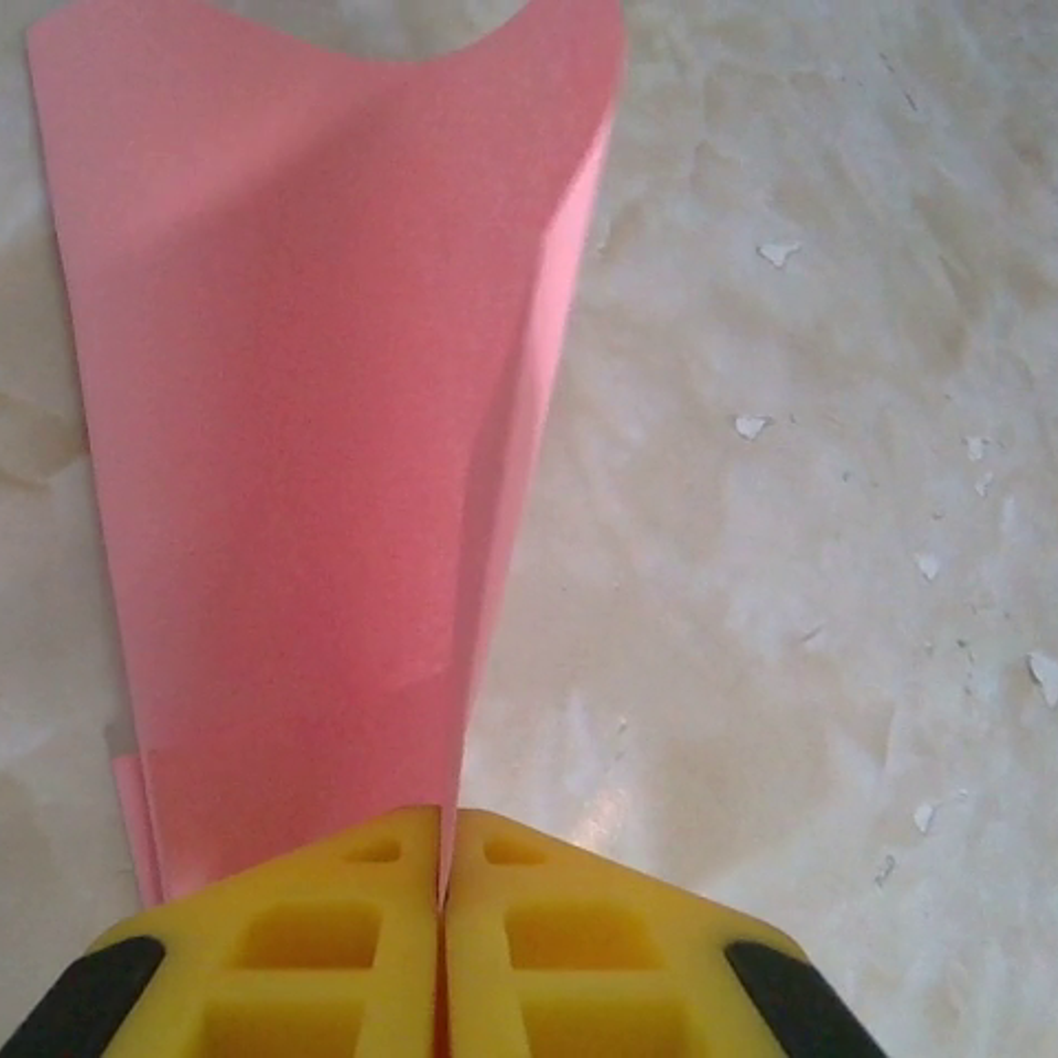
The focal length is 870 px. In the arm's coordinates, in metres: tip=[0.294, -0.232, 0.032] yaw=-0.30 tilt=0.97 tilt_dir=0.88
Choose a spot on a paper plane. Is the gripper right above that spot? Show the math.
Paper plane: at (320, 419)
Spot straight below the gripper: (370, 861)
Gap right in the picture ≈ -0.011 m
Gap up in the picture ≈ 0.059 m
Picture right, in the arm's axes = (cos(yaw), sin(yaw)) = (cos(-0.30), sin(-0.30)) = (0.955, -0.296)
Picture up, in the arm's axes = (-sin(yaw), cos(yaw)) = (0.296, 0.955)
Move = gap right × picture right + gap up × picture up = -0.011 × (0.955, -0.296) + 0.059 × (0.296, 0.955) = (0.007, 0.060) m
New position = tip + move = (0.294, -0.232) + (0.007, 0.060) = (0.301, -0.172) m
Length of the move = √(0.007² + 0.060²) = 0.060 m
Lined up (within 0.02 m)? 0.060 ≥ 0.02, so no
